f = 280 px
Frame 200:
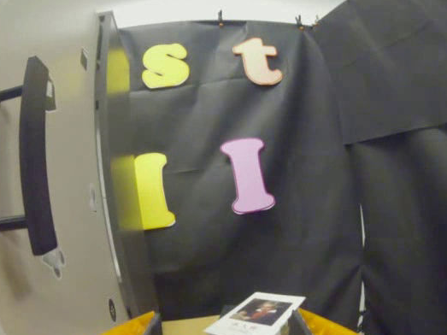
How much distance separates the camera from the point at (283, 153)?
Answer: I'd say 33.6 inches.
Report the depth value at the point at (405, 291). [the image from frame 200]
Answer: 24.5 inches, roughly.
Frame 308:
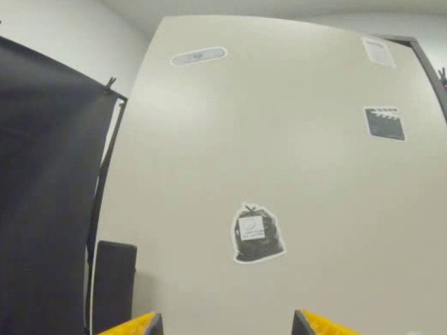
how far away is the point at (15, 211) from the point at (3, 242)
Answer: I'd say 3.3 inches.
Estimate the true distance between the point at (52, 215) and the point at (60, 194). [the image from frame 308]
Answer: Close to 2.2 inches.
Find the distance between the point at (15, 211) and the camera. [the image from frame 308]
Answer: Maybe 18.9 inches.
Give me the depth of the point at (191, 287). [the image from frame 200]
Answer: It's about 29.8 inches away.
